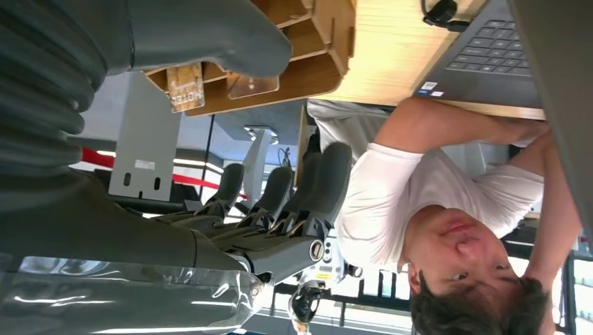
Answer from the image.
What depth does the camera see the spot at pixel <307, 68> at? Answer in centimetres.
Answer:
About 24.8 cm
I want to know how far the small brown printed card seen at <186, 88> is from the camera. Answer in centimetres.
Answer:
About 29.2 cm
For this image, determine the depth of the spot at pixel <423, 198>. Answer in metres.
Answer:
About 0.667 m
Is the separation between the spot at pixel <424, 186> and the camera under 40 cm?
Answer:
No
